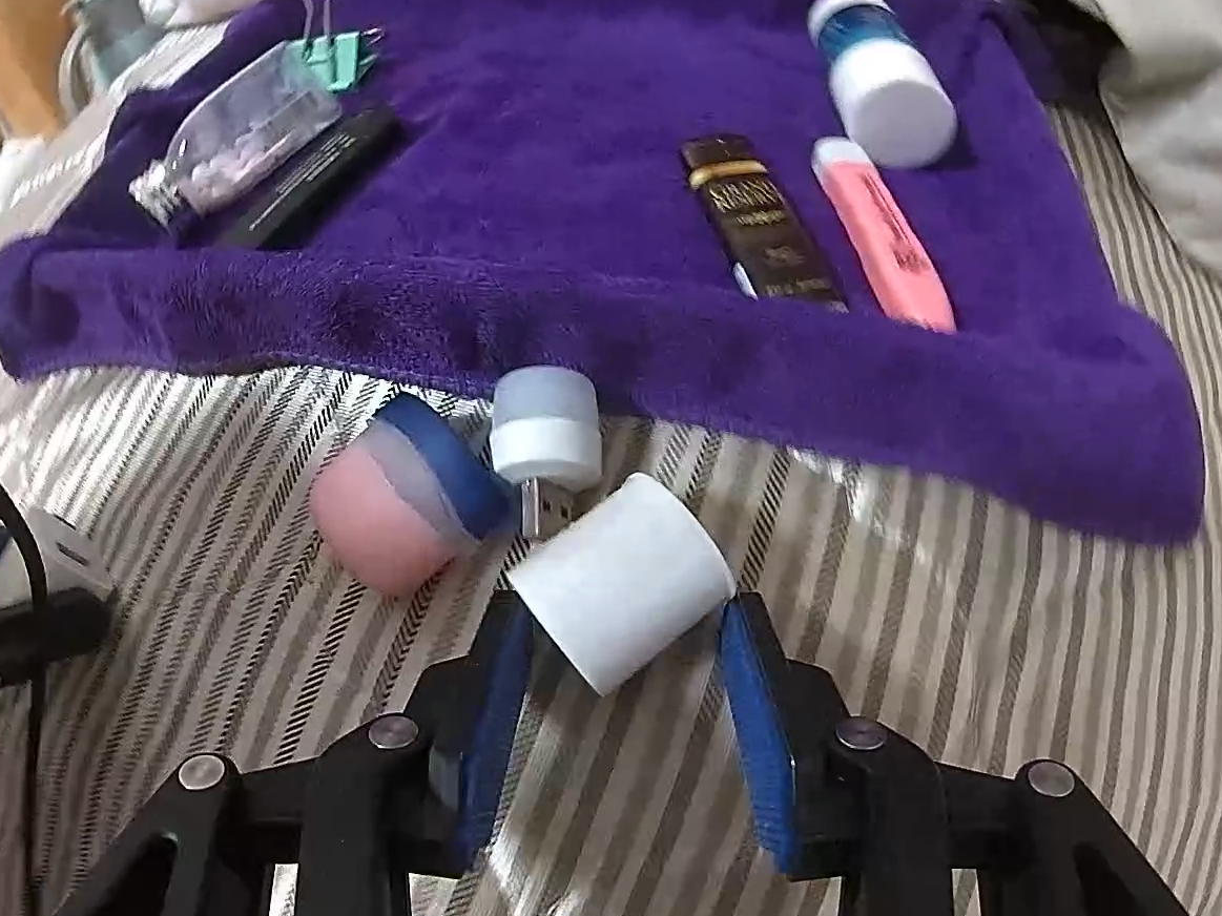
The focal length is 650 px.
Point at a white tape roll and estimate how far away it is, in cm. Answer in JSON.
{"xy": [634, 571], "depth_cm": 10.7}
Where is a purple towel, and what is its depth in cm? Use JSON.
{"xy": [535, 225], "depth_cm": 17.5}
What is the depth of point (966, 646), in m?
0.119
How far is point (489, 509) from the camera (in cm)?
12.5
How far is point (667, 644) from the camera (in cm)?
11.2
